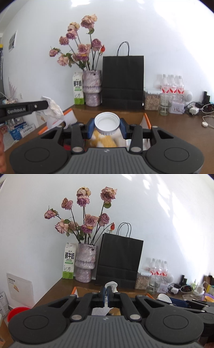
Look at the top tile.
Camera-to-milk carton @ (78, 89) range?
approximately 680 millimeters
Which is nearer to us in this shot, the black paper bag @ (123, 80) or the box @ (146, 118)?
the box
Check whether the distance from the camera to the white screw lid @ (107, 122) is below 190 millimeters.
yes
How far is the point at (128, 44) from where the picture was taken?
approximately 593 millimeters
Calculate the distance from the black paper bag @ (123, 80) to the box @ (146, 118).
approximately 298 millimeters
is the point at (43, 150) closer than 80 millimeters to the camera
yes
